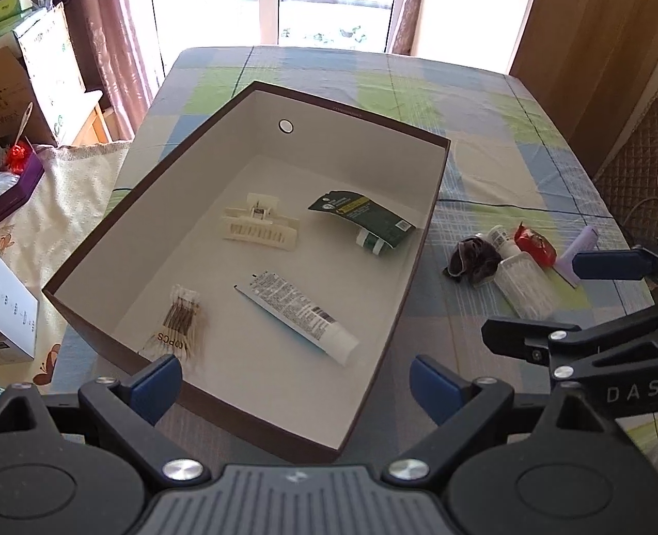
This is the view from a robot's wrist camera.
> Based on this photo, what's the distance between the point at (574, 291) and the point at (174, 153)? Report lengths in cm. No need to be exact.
roughly 52 cm
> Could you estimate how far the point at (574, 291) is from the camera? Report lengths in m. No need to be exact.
Looks like 0.45 m.
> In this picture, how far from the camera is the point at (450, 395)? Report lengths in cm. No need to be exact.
Close to 11 cm.
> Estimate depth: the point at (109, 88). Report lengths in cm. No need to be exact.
Its depth is about 134 cm.
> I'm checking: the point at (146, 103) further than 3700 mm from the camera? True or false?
False
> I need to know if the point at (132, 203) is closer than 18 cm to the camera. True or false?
False
